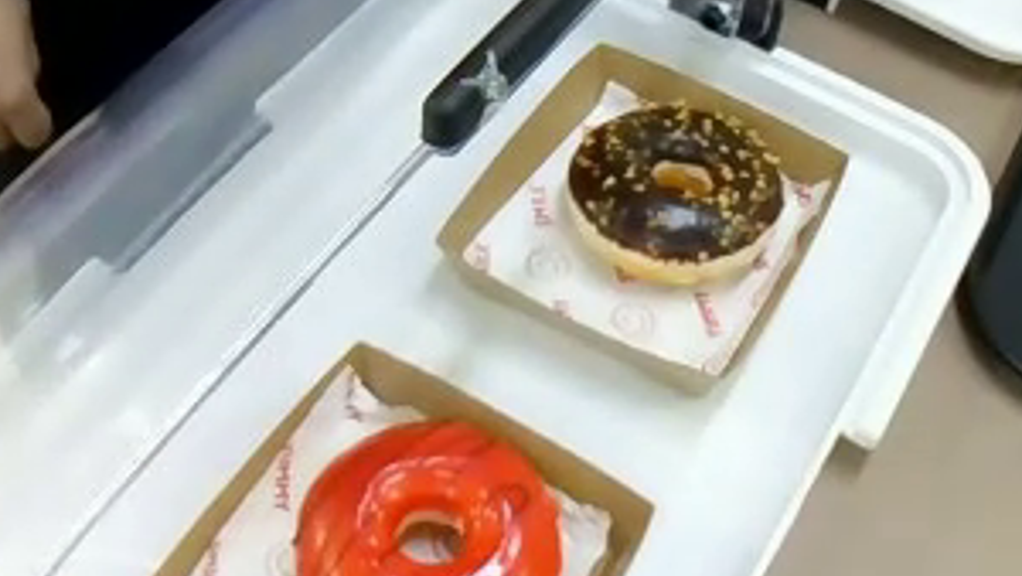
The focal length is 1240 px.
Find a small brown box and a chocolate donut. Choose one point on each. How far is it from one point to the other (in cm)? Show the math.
Small brown box: pixel (386, 376), depth ≈ 45.7 cm
Chocolate donut: pixel (676, 189), depth ≈ 51.9 cm
Offset in the image plane ≈ 13.4 cm
Depth offset = 51.9 - 45.7 = 6.2 cm
Distance = sqrt(offset in the image plane^2 + depth offset^2) = sqrt(13.4^2 + 6.2^2) = 14.8 cm
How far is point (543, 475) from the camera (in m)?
0.45
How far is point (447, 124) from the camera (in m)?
0.32
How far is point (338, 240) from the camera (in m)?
0.51
